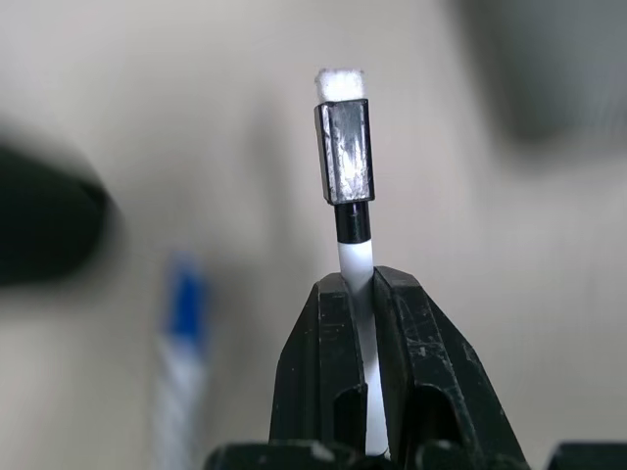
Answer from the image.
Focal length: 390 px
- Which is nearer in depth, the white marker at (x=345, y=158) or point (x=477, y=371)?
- point (x=477, y=371)
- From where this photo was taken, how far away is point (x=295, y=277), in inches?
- 5.7 in
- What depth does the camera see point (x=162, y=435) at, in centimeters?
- 14.6 cm
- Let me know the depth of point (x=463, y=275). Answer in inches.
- 5.5 in
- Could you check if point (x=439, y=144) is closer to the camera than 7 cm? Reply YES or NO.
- NO
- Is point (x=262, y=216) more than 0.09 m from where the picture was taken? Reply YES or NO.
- YES
